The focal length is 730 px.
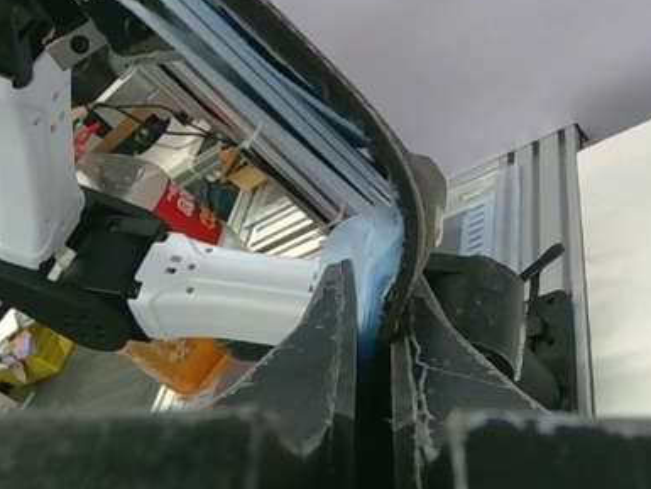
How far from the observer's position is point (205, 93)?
750mm

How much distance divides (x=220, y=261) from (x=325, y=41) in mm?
302

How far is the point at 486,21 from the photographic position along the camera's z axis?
0.66 m

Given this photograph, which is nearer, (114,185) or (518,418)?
(518,418)

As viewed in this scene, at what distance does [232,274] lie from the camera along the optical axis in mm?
499

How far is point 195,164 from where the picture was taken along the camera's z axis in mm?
1296

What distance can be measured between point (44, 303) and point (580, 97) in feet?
1.67

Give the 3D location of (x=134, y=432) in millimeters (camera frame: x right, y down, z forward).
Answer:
(-9, 9, 35)

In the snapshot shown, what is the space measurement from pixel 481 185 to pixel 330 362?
2.267 ft

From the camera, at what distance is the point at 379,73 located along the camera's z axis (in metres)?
0.73

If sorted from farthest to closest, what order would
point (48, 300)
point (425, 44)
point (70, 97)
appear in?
point (425, 44), point (48, 300), point (70, 97)

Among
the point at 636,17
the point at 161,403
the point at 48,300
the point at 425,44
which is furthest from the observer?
the point at 161,403

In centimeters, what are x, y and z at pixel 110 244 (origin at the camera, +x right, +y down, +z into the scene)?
(-14.8, -0.1, 52.2)

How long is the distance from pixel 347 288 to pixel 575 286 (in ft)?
1.63

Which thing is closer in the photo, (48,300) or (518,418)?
(518,418)

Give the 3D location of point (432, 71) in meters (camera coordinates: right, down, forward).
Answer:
(0.107, -0.172, 0.711)

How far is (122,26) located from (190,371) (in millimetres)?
676

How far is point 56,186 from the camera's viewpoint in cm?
46.2

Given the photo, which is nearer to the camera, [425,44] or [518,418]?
[518,418]

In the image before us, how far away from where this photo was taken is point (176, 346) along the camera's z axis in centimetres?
84.5

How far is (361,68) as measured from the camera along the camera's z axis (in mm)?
728

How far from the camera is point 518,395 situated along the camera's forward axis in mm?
83

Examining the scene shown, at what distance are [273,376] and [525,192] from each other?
65.0cm
